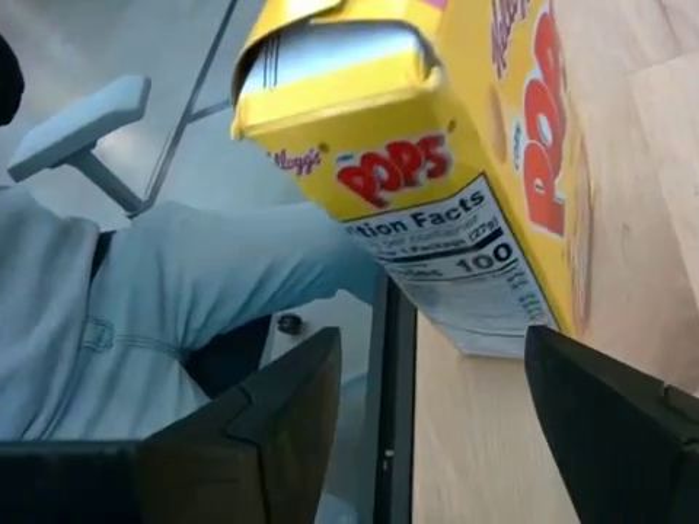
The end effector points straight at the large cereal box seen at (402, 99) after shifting 0.8 cm left and 5.5 cm up.
